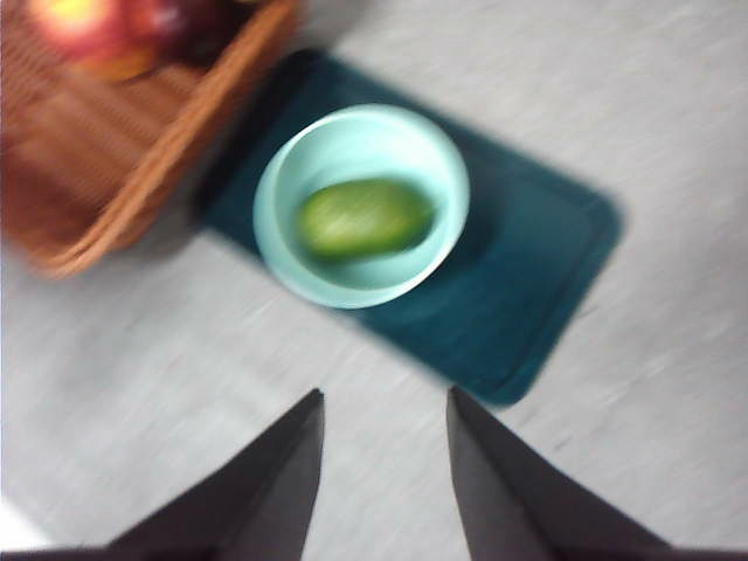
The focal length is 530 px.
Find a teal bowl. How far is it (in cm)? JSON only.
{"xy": [362, 140], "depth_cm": 33.9}
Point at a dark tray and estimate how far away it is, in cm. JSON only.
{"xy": [486, 318], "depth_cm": 33.8}
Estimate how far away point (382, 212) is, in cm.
30.9
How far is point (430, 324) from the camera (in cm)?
34.3
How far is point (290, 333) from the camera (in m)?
0.361
